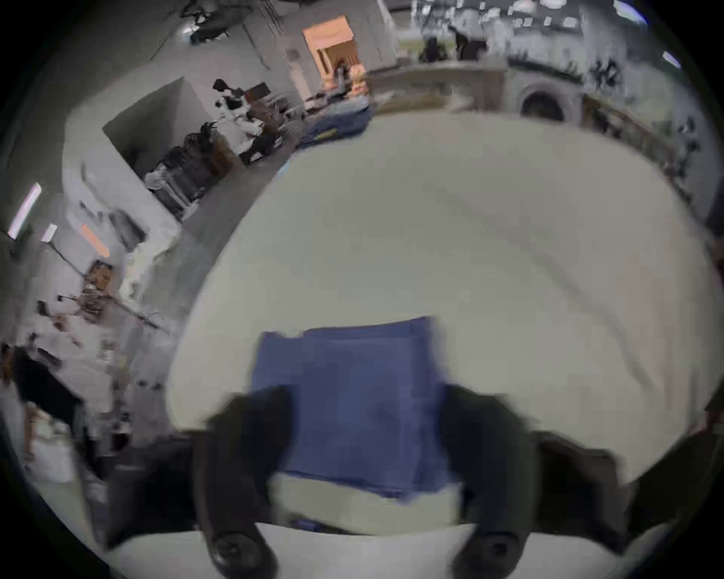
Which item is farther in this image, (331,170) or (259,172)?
(259,172)

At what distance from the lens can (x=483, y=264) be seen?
26.4 centimetres

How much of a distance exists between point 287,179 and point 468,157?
0.49m

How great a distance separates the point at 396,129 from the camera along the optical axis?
1.889 ft

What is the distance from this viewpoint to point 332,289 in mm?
305

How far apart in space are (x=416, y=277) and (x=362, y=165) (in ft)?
1.17

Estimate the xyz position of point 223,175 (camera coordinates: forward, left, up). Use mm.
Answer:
(3101, 2604, 2140)

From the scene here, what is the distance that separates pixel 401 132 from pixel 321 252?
526 millimetres

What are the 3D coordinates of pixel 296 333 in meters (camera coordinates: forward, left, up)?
(0.284, 0.090, -0.059)

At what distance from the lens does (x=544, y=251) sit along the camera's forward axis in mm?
245

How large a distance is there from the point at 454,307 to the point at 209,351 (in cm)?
39.5

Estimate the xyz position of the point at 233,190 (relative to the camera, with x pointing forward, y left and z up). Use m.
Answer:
(2.393, 1.758, 1.367)

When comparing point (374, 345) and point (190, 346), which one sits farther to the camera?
point (190, 346)

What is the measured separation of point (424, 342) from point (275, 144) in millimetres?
3592

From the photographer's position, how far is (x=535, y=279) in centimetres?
23.1

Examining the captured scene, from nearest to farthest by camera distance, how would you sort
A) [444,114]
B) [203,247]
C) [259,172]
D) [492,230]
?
[492,230] < [444,114] < [203,247] < [259,172]

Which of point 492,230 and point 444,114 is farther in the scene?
point 444,114

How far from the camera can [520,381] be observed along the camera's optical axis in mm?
182

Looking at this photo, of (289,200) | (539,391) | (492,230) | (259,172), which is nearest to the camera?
(539,391)

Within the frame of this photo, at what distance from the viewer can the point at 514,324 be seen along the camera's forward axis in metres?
0.21

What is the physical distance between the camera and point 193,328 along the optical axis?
0.35m

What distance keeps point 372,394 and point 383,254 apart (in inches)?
7.66

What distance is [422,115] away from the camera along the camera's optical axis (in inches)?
25.18
